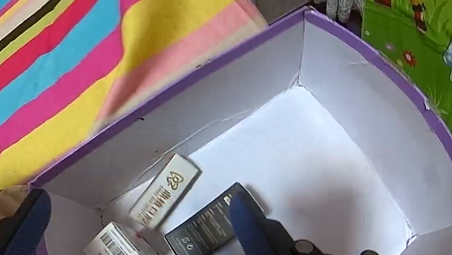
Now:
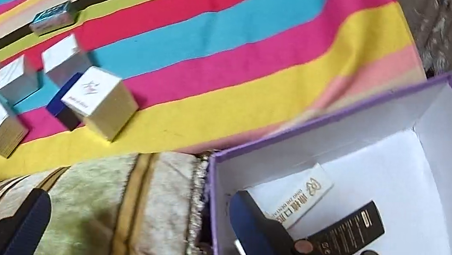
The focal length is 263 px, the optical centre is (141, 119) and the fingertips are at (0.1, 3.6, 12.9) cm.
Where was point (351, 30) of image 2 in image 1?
[125, 28]
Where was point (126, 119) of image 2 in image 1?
out of view
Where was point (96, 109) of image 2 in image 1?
out of view
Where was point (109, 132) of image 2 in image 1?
out of view
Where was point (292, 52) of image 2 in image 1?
[96, 68]
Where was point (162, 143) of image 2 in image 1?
[4, 181]
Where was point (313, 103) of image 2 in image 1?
[100, 113]
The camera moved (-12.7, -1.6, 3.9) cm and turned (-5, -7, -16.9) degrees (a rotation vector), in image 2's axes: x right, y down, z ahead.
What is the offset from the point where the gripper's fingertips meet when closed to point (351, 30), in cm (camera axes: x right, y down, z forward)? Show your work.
In image 1: (125, 28)
Lens distortion: too large to triangulate
Depth by eye ≈ 14.7 cm
Right of the camera ≈ 16.4 cm
Down from the camera ≈ -6.9 cm
From the fingertips = (right, down, depth) − fingertips = (16.4, -6.9, 14.7) − (0.1, 3.6, 12.9) = (16.3, -10.5, 1.8) cm
Between the fingers? no
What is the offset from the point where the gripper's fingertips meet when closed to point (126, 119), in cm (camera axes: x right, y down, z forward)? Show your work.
In image 1: out of view, so can't triangulate
Depth by eye ≈ 22.3 cm
Right of the camera = (x − centre x) × depth / focal length = (126 − 141) × 22.3 / 263 = -1.3 cm
Down from the camera = (y − centre y) × depth / focal length = (119 − 119) × 22.3 / 263 = 0.0 cm
From the fingertips = (right, down, depth) − fingertips = (-1.3, 0.0, 22.3) − (0.1, 3.6, 12.9) = (-1.4, -3.6, 9.4) cm
Between the fingers? no
